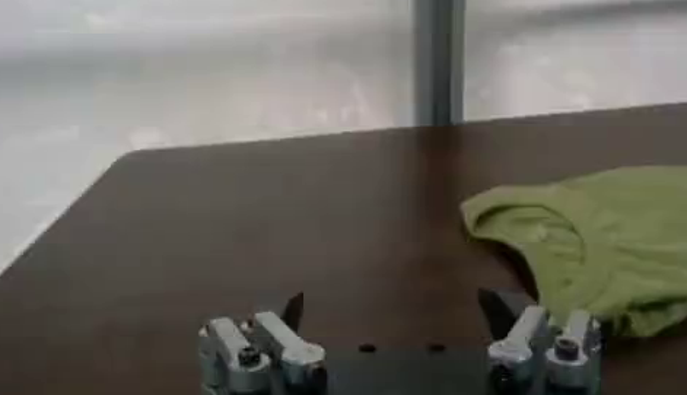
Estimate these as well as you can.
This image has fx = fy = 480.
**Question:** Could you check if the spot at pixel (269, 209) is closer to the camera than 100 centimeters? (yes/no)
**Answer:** Yes.

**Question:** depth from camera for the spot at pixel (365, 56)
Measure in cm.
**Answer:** 89.5 centimeters from the camera.

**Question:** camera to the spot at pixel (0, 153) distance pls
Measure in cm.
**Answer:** Its depth is about 93.7 centimeters.

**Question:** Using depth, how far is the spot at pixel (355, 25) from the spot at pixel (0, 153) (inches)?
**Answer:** It comes to 27.9 inches.

